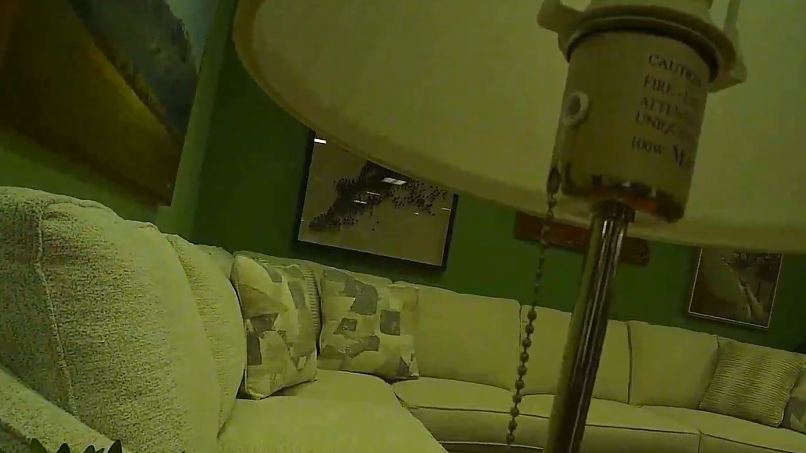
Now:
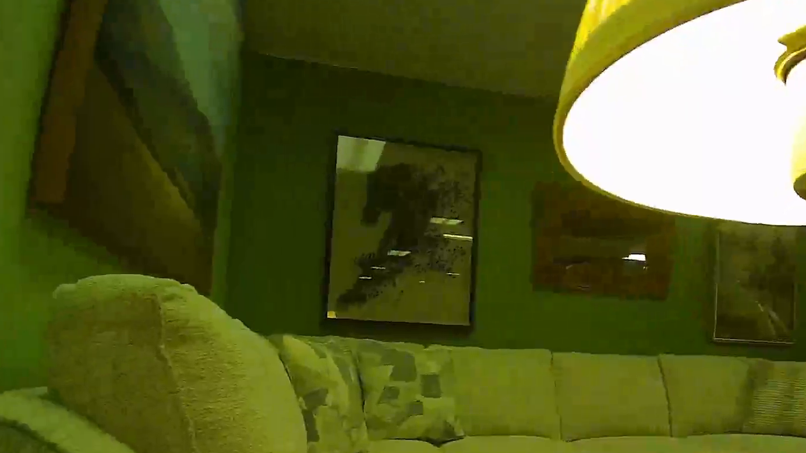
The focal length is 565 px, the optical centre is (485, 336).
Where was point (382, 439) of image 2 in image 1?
[333, 369]
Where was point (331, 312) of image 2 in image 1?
[302, 235]
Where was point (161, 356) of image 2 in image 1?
[36, 274]
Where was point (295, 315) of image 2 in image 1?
[266, 234]
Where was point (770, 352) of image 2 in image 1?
[742, 334]
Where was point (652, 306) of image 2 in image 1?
[631, 271]
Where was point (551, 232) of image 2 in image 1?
hidden
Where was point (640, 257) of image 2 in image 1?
hidden
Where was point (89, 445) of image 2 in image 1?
out of view
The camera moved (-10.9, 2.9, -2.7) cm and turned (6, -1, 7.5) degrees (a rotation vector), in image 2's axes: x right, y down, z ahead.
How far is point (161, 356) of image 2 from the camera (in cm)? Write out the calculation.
Same point in image 1: (36, 274)
Lens distortion: too large to triangulate
Depth by eye ~ 53.0 cm
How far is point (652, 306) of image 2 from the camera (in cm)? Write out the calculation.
Same point in image 1: (631, 271)
Lens distortion: small
Corrected for the turn = (631, 271) rotated by (-6, 1, -7.5) degrees = (634, 311)
Parallax in x = 634 - 652 = -18 px
Pixels from centre = 634 - 485 = 149 px
Depth = (focal length * move right - pixels from centre * move ahead) / parallax = (565 * (-10.9) - 149 * (-2.7)) / (-18) = (-6158.5 - (-402.3)) / (-18) = -5756.2 / (-18) = 319.8 cm
